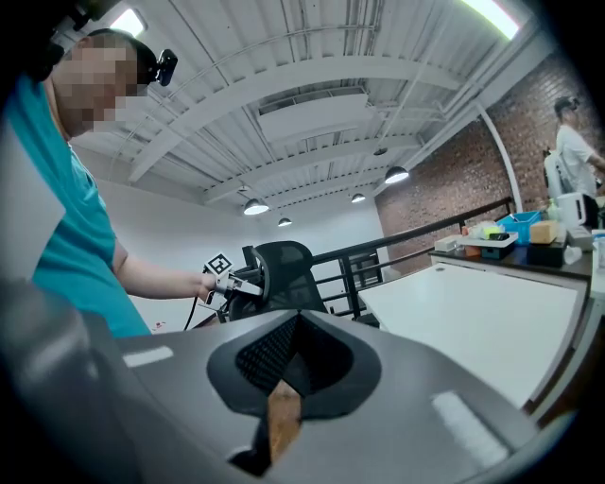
What distance is pixel (381, 350) from the camera at? A rough figure will do.
Answer: 5 centimetres
Checking: how far is pixel (321, 333) from my camera right now? A rough figure will do.
Answer: 7 centimetres
How far is it from pixel (381, 350) over to pixel (321, 333)? A rough figure will do.
Answer: 3 centimetres
